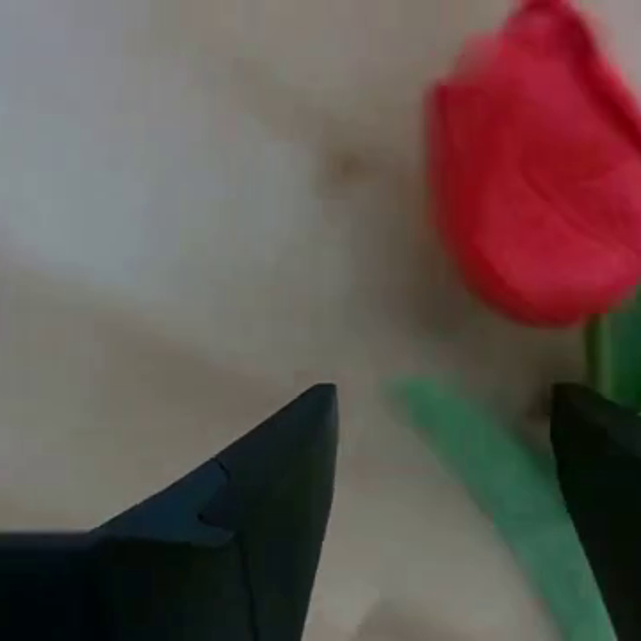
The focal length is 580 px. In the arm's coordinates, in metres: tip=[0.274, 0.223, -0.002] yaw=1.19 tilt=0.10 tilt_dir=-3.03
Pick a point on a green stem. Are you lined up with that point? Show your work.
Green stem: pixel (515, 499)
Spot straight below the gripper: (459, 392)
Offset right in the picture ≈ 0.013 m
Offset up in the picture ≈ -0.024 m
Picture right, in the arm's axes = (cos(yaw), sin(yaw)) = (cos(1.19), sin(1.19)) = (0.372, 0.928)
Picture up, in the arm's axes = (-sin(yaw), cos(yaw)) = (-0.928, 0.372)
Move = offset right × picture right + offset up × picture up = 0.013 × (0.372, 0.928) + (-0.024) × (-0.928, 0.372) = (0.027, 0.003) m
Target = tip + move = (0.274, 0.223) + (0.027, 0.003) = (0.301, 0.226) m
Length of the move = √(0.027² + 0.003²) = 0.027 m
Lined up (within 0.02 m)? 0.027 ≥ 0.02, so no
